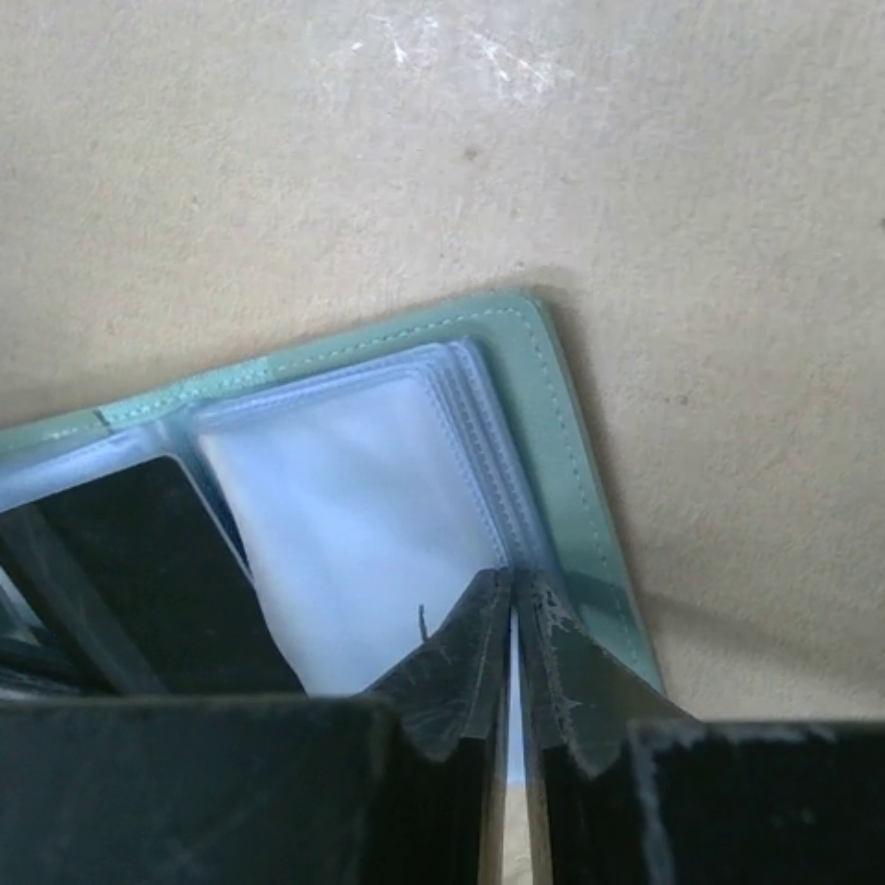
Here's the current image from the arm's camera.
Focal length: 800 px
Query: What's the remaining forward stroke to the black card near (128,572) (centimeters)? Round it.
Result: ~2 cm.
Query: Looking at the gripper, is the black card near (128,572) off to its left or its right?
Result: Left.
